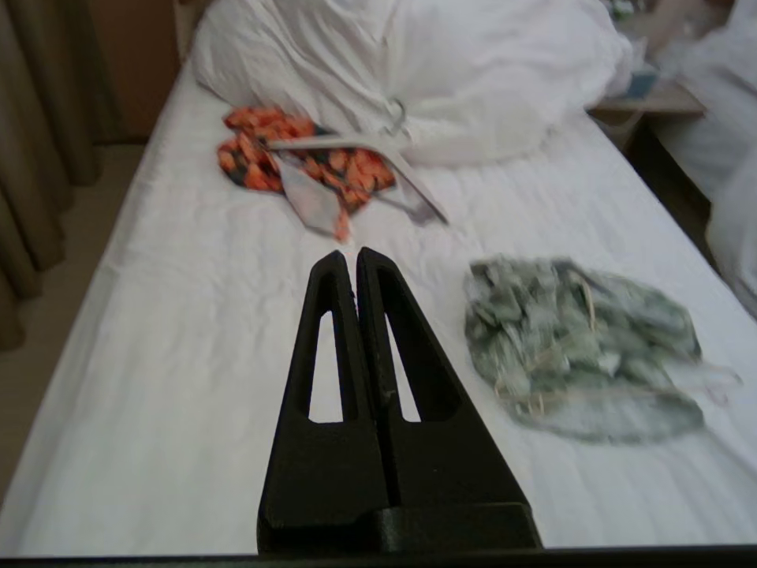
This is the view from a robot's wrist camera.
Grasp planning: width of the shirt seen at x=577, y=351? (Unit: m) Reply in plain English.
The shirt seen at x=577, y=351 has a width of 0.367m.

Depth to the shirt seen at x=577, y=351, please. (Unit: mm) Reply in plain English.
The shirt seen at x=577, y=351 has a depth from the camera of 759mm.

